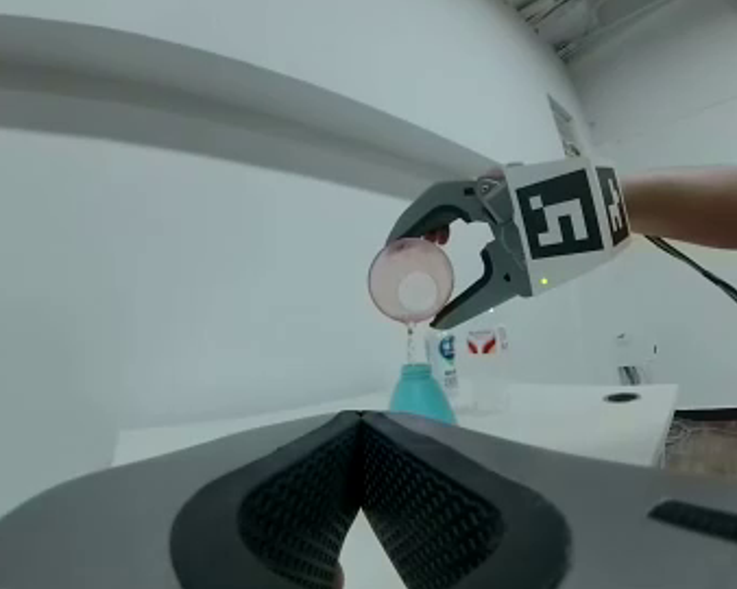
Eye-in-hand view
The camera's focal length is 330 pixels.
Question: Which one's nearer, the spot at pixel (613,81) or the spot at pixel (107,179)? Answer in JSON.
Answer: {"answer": "spot at pixel (107,179)"}

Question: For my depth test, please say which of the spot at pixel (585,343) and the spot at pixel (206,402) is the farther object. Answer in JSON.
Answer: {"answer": "spot at pixel (585,343)"}

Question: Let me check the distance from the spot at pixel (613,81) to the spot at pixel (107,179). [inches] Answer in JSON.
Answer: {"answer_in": 133.0}

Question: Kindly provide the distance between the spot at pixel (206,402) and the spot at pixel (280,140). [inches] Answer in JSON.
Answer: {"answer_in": 25.1}

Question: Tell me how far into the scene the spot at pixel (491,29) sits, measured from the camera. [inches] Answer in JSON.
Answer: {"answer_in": 55.1}

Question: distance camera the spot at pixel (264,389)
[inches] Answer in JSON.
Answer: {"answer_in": 27.1}

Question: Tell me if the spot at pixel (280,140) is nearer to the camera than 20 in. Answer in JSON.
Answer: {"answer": false}

